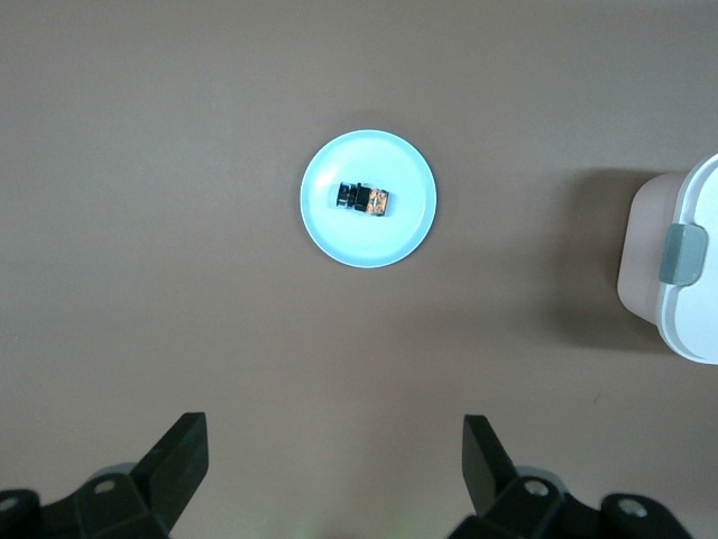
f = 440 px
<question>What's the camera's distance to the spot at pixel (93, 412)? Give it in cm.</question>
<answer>66.8</answer>
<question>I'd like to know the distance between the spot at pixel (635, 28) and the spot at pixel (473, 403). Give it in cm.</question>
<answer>55.9</answer>
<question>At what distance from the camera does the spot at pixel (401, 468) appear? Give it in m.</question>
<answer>0.674</answer>
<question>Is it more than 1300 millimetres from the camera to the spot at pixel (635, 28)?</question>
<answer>Nope</answer>
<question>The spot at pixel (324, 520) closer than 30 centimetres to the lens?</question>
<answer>Nope</answer>
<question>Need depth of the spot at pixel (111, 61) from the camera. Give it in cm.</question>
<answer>58.6</answer>
